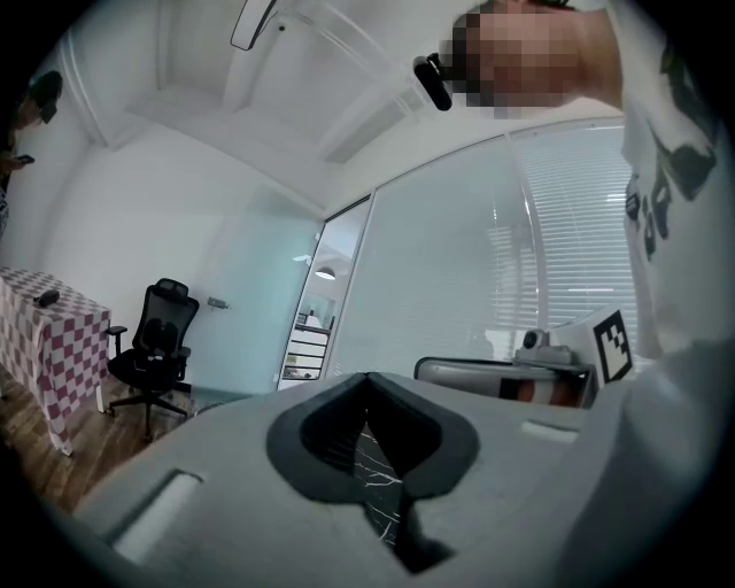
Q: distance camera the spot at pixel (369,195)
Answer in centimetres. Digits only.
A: 154
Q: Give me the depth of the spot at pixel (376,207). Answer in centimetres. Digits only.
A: 137
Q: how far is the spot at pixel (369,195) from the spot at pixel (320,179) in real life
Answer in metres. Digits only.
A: 1.21
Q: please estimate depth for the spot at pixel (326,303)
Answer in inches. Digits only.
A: 108
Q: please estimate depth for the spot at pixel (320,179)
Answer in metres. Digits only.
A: 2.23
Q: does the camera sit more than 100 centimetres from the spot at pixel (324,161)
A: yes
